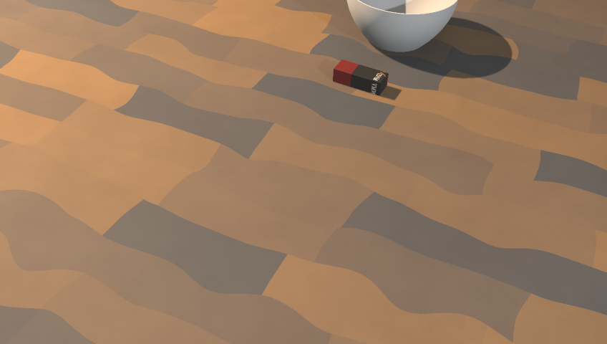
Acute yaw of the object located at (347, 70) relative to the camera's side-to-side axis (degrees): 27
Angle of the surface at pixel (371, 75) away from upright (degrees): 88
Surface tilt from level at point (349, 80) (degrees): 90
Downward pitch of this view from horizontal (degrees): 42
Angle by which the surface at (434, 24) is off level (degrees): 76
